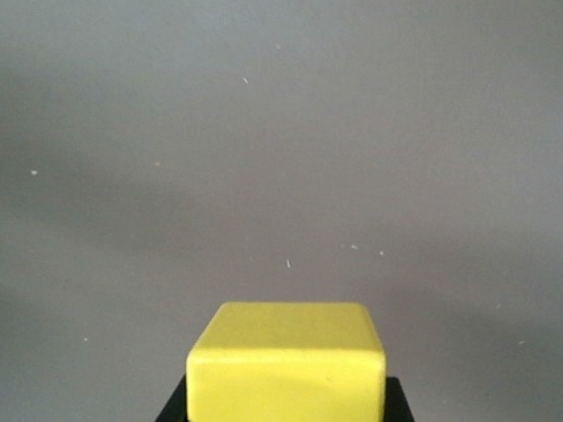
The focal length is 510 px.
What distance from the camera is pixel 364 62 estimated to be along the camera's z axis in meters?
0.362

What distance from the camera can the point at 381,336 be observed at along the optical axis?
15.74 inches

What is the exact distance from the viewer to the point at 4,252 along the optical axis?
45.1 centimetres

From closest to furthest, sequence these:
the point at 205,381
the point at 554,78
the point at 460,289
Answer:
the point at 205,381 → the point at 554,78 → the point at 460,289

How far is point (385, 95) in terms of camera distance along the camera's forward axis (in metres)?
0.364

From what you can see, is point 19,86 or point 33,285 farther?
point 33,285

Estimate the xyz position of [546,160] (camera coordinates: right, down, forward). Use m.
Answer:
(0.190, -0.037, 0.350)

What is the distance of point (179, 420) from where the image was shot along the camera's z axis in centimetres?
13.4

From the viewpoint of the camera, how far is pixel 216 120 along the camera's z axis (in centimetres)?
39.2

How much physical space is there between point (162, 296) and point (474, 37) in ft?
1.022

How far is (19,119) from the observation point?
424 mm

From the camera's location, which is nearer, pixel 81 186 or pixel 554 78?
pixel 554 78

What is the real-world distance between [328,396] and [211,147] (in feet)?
0.964

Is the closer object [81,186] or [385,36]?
[385,36]

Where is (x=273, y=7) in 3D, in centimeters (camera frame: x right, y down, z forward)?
(-0.5, -14.5, 36.8)

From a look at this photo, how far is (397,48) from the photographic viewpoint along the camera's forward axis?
14.01 inches

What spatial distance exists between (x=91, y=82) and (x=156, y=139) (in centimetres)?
6.5

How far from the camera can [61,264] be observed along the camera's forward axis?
1.453ft

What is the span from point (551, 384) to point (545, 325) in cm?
5.1

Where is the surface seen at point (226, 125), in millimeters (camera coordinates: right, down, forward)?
(-41, -64, 391)

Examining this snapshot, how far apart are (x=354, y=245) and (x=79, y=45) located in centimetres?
25.8

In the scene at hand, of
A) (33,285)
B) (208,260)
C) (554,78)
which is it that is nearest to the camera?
(554,78)
